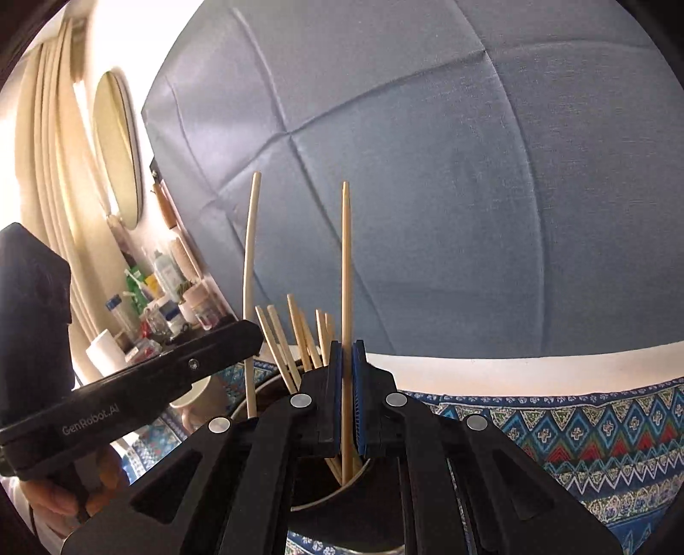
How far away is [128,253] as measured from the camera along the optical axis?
0.844 meters

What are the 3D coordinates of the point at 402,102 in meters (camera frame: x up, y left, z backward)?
(0.145, -0.048, -0.169)

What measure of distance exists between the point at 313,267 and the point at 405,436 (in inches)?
11.12

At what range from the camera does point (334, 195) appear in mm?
255

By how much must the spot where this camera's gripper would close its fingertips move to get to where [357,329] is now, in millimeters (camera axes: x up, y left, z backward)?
(-26, -21, -232)

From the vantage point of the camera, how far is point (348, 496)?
7.7 cm

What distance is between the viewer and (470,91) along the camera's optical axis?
0.449ft

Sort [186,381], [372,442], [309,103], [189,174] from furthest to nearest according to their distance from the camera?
1. [189,174]
2. [309,103]
3. [186,381]
4. [372,442]

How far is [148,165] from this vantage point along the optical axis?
17.82 inches

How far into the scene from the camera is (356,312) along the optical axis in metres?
0.342

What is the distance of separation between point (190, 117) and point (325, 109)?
10.18 inches

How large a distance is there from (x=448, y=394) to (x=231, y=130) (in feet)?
1.359

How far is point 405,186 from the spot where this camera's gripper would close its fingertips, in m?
0.157

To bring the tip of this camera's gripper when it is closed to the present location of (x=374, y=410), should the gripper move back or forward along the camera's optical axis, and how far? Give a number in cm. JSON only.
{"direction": "back", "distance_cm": 5.1}

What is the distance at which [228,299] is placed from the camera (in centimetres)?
54.5

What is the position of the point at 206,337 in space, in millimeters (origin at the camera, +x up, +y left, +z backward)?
(-25, 63, -109)

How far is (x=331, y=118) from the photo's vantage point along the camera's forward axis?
208 millimetres

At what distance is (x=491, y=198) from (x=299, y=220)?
0.208 meters

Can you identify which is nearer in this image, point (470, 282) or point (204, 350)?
point (204, 350)

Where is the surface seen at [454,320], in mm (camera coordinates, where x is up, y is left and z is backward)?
(-40, -122, -266)

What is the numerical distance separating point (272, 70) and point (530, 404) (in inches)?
17.26

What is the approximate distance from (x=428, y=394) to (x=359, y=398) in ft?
0.772

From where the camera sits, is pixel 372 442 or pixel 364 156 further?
pixel 364 156

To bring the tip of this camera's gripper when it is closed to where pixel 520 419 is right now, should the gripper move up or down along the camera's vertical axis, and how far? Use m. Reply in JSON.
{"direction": "down", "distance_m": 0.098}

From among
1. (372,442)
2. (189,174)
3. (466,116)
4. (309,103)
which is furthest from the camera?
(189,174)

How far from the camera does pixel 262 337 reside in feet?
0.420

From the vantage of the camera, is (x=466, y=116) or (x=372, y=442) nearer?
(x=372, y=442)
